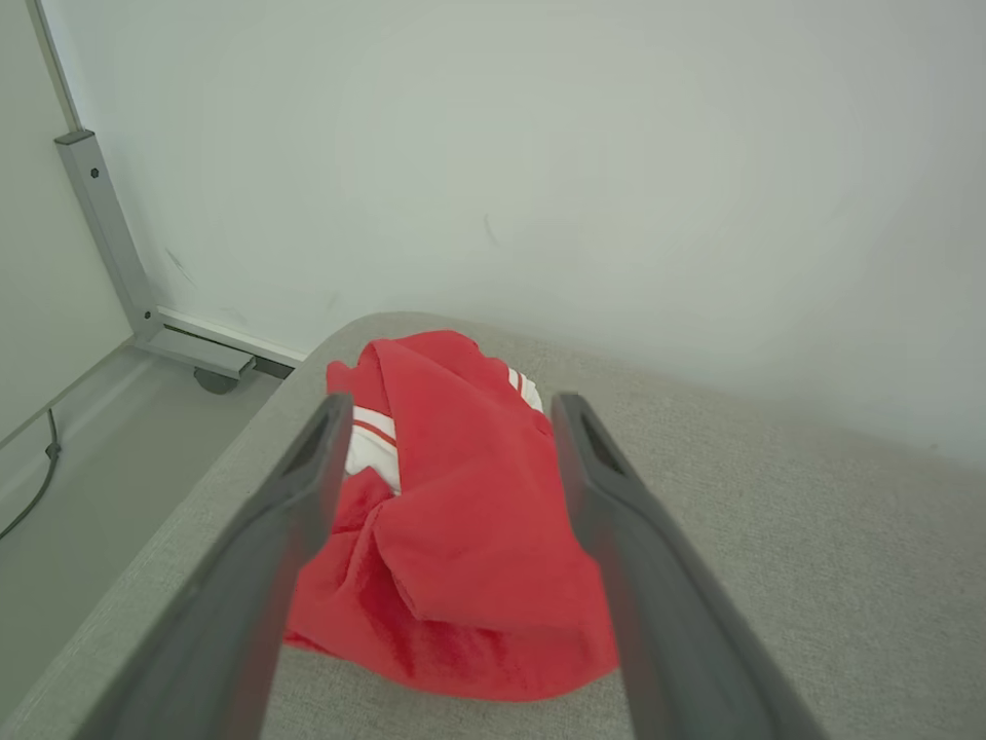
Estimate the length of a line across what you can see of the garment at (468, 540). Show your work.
Real span ~ 17.2 cm
Edges: (444, 693), (497, 360)
Span in the image = sqrt((497 - 444)**2 + (693 - 360)**2) = 337 px
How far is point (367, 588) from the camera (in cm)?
20.7
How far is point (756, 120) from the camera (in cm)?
38.0
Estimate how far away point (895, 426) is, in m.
0.491
